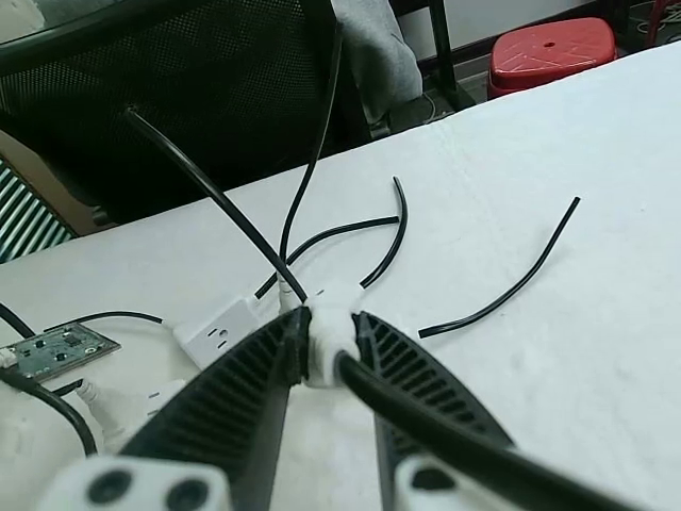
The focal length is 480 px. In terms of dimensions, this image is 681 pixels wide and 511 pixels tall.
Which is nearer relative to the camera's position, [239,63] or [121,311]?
[121,311]

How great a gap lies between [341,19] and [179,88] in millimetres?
193

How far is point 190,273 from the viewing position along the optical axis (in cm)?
38.7

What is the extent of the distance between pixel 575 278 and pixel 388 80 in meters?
0.420

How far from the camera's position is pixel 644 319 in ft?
0.817

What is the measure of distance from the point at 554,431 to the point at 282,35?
45.4cm

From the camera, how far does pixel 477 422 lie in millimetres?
90

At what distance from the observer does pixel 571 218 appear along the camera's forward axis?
313 millimetres

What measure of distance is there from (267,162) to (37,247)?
1.517ft

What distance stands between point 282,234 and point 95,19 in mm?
274

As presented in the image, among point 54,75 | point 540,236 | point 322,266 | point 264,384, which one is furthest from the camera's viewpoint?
point 54,75

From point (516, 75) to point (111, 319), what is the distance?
3.009ft

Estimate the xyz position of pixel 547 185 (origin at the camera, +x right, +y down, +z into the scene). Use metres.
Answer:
(0.139, -0.050, 0.341)

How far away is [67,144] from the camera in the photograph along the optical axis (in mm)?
545

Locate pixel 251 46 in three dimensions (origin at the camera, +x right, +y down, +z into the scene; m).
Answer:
(-0.103, -0.217, 0.500)

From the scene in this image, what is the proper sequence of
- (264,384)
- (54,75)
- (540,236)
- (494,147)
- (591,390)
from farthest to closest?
1. (54,75)
2. (494,147)
3. (540,236)
4. (591,390)
5. (264,384)

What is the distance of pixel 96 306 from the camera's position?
392 millimetres

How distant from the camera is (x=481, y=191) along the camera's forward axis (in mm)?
357

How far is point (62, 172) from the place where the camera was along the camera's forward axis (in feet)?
1.967

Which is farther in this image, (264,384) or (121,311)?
(121,311)

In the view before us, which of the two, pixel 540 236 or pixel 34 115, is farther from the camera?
pixel 34 115

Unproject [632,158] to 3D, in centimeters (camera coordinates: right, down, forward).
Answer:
(19.6, -6.8, 33.6)

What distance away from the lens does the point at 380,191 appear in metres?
0.392
